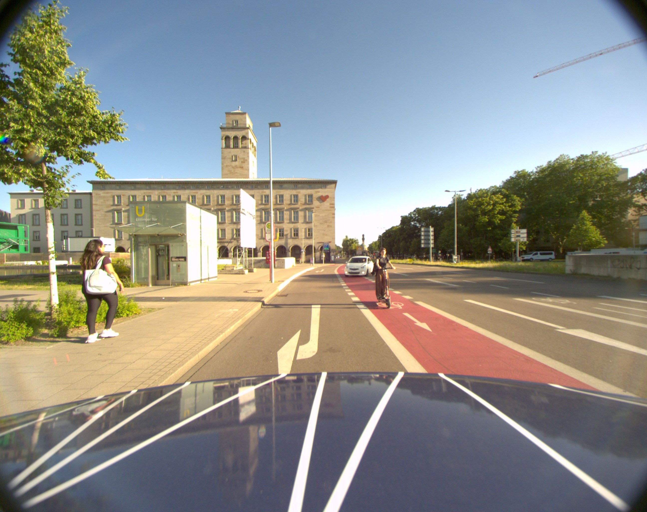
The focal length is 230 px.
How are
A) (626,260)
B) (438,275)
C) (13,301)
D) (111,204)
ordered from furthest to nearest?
(111,204) > (438,275) > (626,260) > (13,301)

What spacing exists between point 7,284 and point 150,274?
7.49 m

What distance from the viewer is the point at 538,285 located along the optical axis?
34.0 feet

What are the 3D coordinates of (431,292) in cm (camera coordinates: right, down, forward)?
(453, 145, 964)

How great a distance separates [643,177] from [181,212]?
85429 mm

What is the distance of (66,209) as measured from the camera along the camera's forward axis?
191 ft

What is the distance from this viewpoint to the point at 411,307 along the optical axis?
708cm

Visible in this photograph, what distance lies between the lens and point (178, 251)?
11.3 m

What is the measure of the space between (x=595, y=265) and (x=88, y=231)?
88.2 m

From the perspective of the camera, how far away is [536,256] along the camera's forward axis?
4428cm

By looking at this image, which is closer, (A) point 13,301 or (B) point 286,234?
(A) point 13,301

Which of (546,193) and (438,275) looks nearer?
(438,275)

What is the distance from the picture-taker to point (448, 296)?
8558 millimetres

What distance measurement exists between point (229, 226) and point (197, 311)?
5355cm

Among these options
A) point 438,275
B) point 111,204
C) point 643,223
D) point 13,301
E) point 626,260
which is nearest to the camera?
point 13,301

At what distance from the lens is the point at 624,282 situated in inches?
389

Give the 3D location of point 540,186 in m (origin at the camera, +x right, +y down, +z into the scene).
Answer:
(54.61, -18.32, 57.61)

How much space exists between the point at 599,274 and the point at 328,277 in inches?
575

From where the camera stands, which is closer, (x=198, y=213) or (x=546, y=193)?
(x=198, y=213)

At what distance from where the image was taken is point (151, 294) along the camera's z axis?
31.7 ft

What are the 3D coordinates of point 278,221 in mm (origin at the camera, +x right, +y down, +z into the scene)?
(-11306, -8972, 55699)

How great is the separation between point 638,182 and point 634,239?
13660 mm

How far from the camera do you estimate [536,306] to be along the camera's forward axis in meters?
6.67
